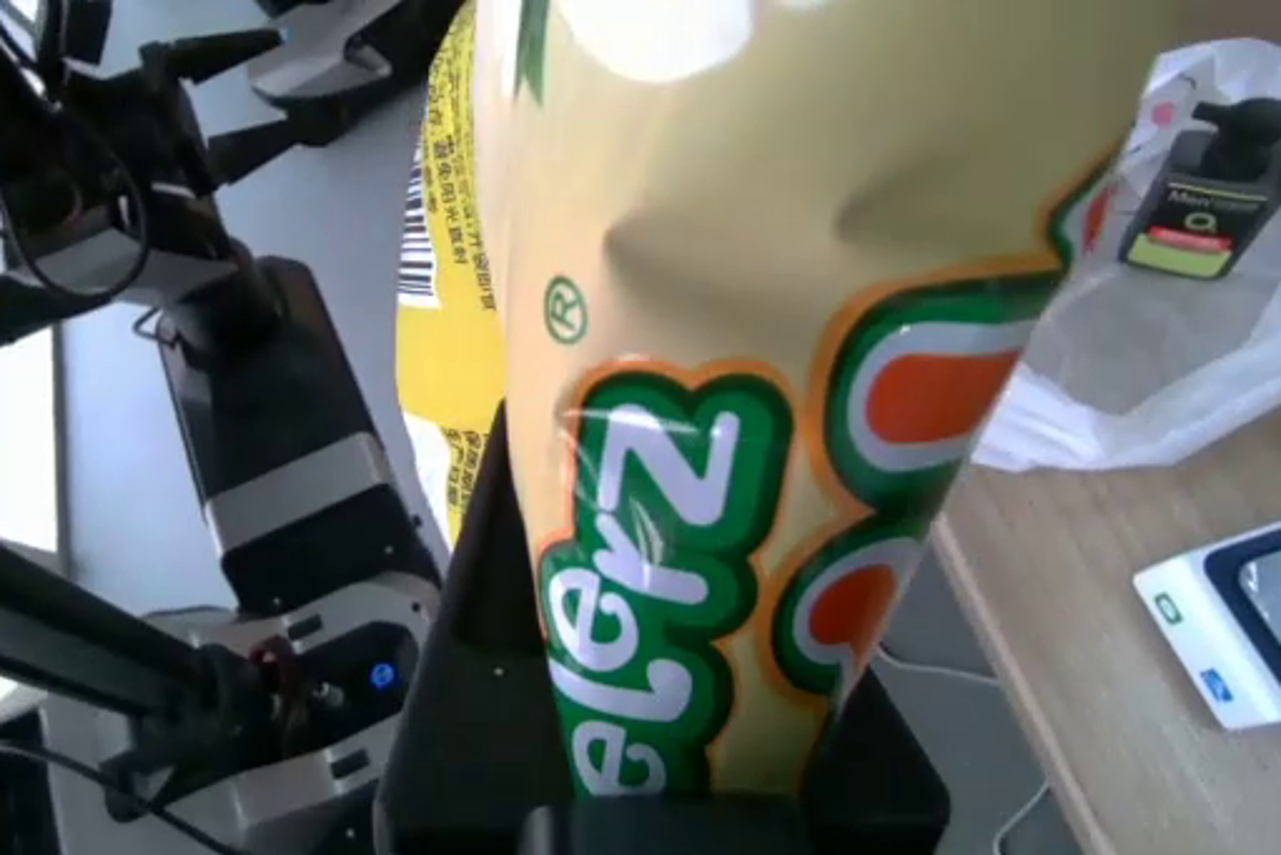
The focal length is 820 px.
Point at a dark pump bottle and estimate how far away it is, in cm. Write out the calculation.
Location: (1227, 174)
Endpoints: (1167, 161), (1268, 216)
Apparent size = √((1268 - 1167)² + (216 - 161)²) = 115 px
Physical size ≈ 6.5 cm
Distance from the camera = focal length · physical size / apparent size = 820 · 6.5 / 115 = 46.3 cm
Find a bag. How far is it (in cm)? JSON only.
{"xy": [1166, 354], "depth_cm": 53.1}
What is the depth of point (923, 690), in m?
1.099
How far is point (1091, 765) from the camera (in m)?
0.481
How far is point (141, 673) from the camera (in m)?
0.468
